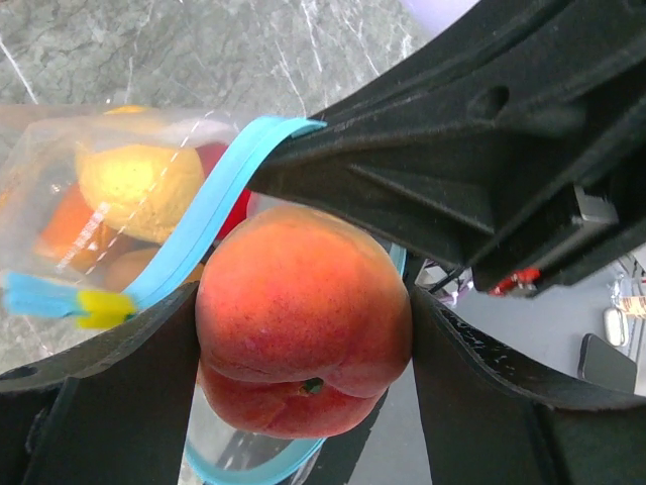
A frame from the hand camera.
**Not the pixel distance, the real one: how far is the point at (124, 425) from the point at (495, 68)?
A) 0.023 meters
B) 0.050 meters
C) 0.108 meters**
C)

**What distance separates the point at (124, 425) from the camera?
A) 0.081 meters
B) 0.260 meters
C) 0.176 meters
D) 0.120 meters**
A)

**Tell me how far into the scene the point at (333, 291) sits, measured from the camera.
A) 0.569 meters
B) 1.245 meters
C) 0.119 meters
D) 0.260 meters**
C)

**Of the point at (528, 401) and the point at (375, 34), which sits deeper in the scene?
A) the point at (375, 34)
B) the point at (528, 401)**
A)

